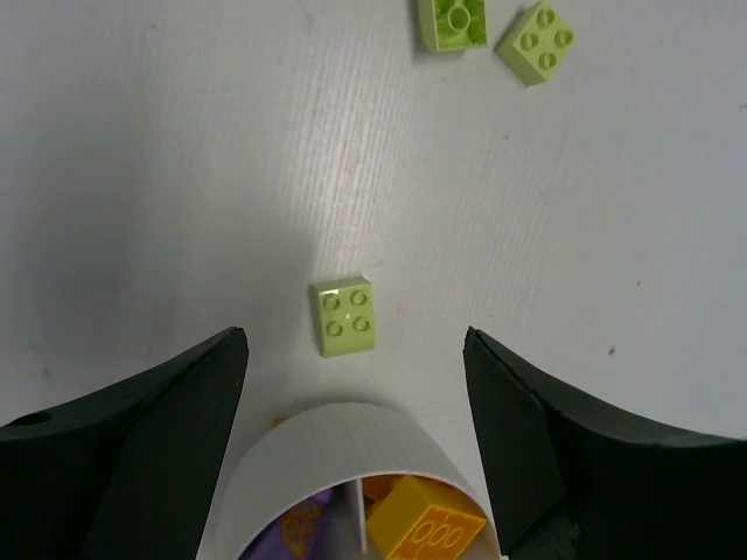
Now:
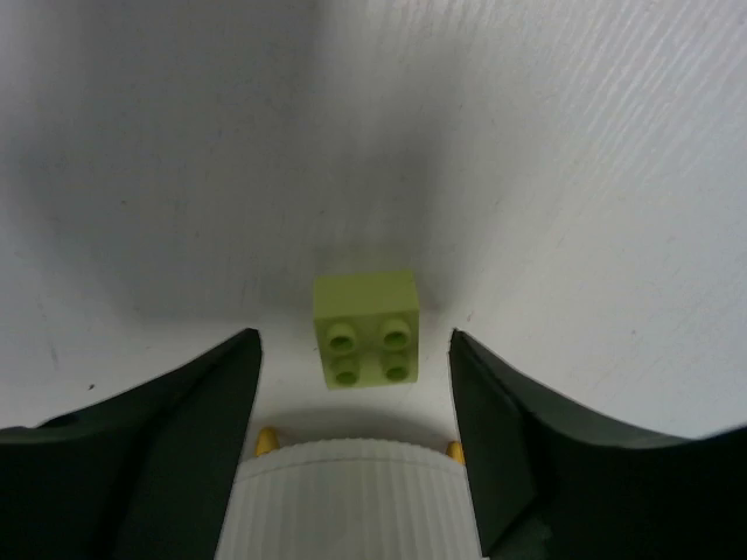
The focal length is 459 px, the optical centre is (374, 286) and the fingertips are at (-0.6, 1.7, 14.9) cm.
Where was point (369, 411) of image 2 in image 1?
[350, 382]
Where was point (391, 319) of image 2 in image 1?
[357, 282]
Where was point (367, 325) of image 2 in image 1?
[344, 287]
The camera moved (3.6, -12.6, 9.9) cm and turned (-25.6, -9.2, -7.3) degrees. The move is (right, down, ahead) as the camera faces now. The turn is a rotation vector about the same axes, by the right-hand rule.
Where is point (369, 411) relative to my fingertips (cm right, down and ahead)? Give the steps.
Same point in image 1: (350, 382)
Lens distortion: small
With the camera's turn undone = (350, 382) rotated by (25.6, 9.2, 7.3) degrees = (426, 174)
Shift in y = 174 - 411 = -237 px
Pixels from centre = 174 - 286 = -112 px
Depth = (focal length * move down - pixels from centre * move ahead) / shift = (459 * (-12.6) - (-112) * 9.9) / (-237) = (-5783.4 - (-1108.8)) / (-237) = -4674.6 / (-237) = 19.7 cm
Right of the camera = (x - centre x) * depth / focal length = (369 - 374) * 19.7 / 459 = -0.2 cm
Down from the camera = (y - centre y) * depth / focal length = (411 - 286) * 19.7 / 459 = 5.4 cm
Offset = (right, down, depth) - fingertips = (-0.2, 5.4, 19.7) - (-0.6, 1.7, 14.9) = (0.4, 3.7, 4.8) cm
Between the fingers? no
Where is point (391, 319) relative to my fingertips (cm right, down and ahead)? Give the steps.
Same point in image 1: (357, 282)
Lens distortion: small
With the camera's turn undone = (357, 282) rotated by (25.6, 9.2, 7.3) degrees = (450, 63)
Shift in y = 63 - 319 = -256 px
Pixels from centre = 63 - 286 = -223 px
Depth = (focal length * move down - pixels from centre * move ahead) / shift = (459 * (-12.6) - (-223) * 9.9) / (-256) = (-5783.4 - (-2207.7)) / (-256) = -3575.7 / (-256) = 14.0 cm
Right of the camera = (x - centre x) * depth / focal length = (391 - 374) * 14.0 / 459 = 0.5 cm
Down from the camera = (y - centre y) * depth / focal length = (319 - 286) * 14.0 / 459 = 1.0 cm
Offset = (right, down, depth) - fingertips = (0.5, 1.0, 14.0) - (-0.6, 1.7, 14.9) = (1.1, -0.7, -0.9) cm
Between the fingers? maybe
